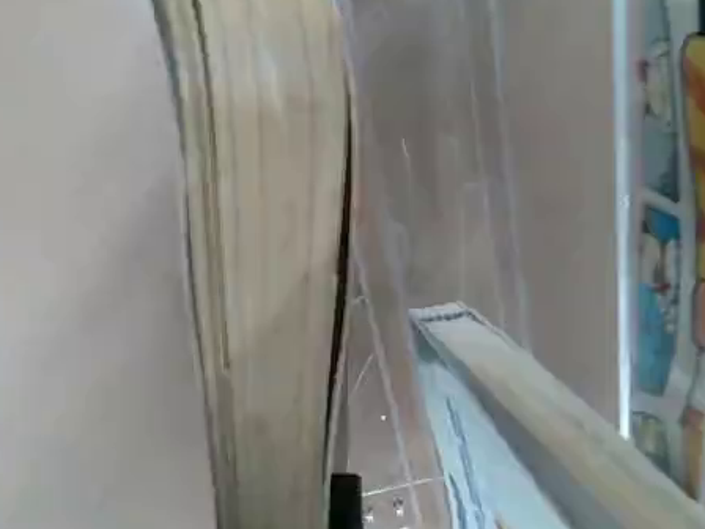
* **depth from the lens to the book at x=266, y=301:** 81 millimeters.
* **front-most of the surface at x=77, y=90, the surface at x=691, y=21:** The surface at x=691, y=21.
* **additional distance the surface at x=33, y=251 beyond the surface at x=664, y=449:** 156 millimeters.
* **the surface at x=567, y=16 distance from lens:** 276 millimeters.
